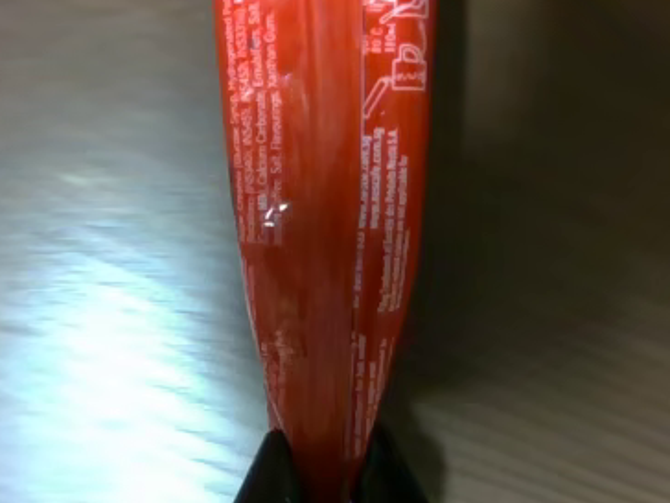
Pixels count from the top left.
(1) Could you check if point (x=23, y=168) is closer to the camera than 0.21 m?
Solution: yes
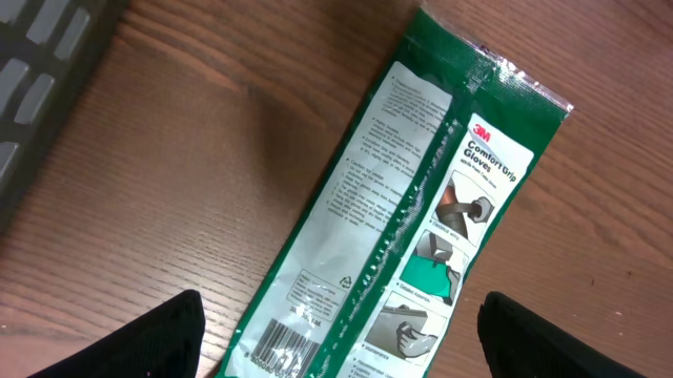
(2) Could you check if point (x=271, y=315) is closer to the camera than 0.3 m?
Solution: yes
